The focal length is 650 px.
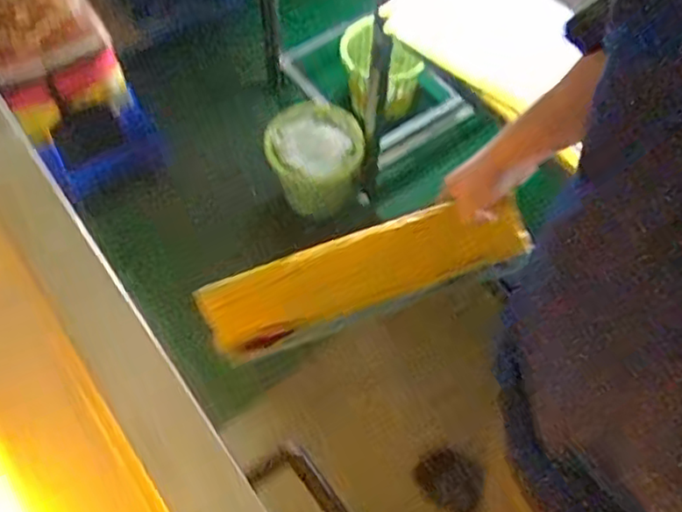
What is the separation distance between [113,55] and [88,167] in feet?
1.066

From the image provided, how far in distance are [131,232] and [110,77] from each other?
19.52 inches

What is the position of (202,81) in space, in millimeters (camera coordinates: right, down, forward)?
(-410, -513, 1907)

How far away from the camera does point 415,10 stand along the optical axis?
1252mm

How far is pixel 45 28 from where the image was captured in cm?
154.1

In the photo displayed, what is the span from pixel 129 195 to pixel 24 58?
0.509m

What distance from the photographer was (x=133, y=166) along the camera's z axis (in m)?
1.873

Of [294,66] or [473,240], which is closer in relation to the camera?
[473,240]

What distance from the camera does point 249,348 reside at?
842 mm

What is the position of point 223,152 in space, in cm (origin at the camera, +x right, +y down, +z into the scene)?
(-37.0, -32.5, 204.2)

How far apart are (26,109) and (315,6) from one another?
94.6cm

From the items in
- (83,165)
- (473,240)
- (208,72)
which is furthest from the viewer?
(208,72)

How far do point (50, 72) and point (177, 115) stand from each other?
45.8 cm

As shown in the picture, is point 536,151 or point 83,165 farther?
point 83,165

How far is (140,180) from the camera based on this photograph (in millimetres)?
1913

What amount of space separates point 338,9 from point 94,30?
84.6 centimetres

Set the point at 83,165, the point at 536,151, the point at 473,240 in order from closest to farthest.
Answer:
the point at 536,151
the point at 473,240
the point at 83,165

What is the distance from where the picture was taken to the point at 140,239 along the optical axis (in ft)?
6.527

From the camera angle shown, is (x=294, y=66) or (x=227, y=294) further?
(x=294, y=66)

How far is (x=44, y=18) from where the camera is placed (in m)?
1.570

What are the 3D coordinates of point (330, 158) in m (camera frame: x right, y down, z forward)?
(-0.030, -0.266, 1.762)

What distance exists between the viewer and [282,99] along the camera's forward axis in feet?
6.874

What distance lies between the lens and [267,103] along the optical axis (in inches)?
80.89
